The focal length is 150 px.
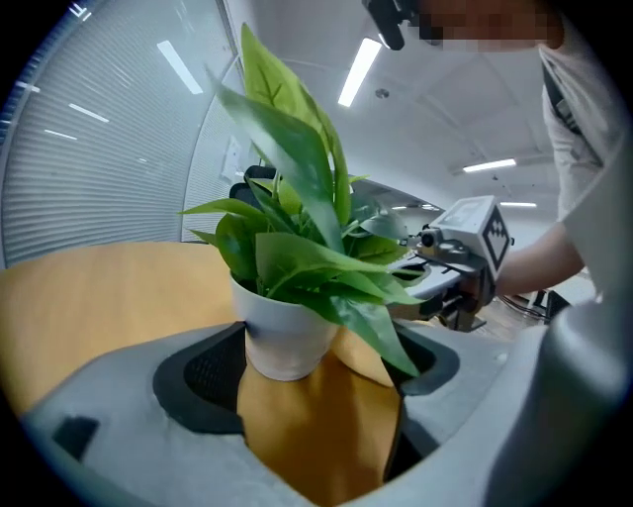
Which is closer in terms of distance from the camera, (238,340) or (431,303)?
(238,340)

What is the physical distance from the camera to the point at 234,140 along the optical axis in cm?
142.4

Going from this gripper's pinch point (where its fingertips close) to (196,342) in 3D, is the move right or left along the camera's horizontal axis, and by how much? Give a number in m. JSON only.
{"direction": "left", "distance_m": 0.071}

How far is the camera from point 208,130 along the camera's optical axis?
0.892 metres

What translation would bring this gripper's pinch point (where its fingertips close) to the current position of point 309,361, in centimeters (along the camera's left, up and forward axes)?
(1.5, -4.7, 0.6)

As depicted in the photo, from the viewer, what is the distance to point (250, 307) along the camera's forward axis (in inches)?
3.43

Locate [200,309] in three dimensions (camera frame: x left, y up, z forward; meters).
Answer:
(0.179, -0.090, 0.187)

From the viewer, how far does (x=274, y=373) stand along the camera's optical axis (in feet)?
0.378

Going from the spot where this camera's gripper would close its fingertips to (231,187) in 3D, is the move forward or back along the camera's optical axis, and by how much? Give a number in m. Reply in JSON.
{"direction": "forward", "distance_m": 0.793}

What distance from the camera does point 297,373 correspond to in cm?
12.0

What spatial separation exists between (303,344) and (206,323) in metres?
0.161

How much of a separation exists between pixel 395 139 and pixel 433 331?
14.163ft

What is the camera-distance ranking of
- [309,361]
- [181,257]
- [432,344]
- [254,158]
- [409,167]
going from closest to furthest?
[432,344], [309,361], [181,257], [254,158], [409,167]

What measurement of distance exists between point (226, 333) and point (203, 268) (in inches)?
13.24

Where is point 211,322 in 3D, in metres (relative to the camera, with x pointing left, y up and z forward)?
(0.146, -0.099, 0.171)

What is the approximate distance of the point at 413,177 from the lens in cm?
338.3

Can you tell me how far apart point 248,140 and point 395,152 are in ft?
10.844

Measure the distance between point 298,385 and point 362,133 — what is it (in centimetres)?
407.1

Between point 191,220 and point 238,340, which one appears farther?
point 191,220

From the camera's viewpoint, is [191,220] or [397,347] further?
[191,220]

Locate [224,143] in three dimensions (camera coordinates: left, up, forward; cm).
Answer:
(97.3, 113.7, 122.0)

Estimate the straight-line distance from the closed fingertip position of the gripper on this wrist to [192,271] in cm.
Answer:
35.3

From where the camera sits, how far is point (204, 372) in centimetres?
5.1

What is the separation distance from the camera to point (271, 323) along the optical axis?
87 mm

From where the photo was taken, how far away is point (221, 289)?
25.7 cm

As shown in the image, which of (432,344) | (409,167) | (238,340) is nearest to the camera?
(432,344)
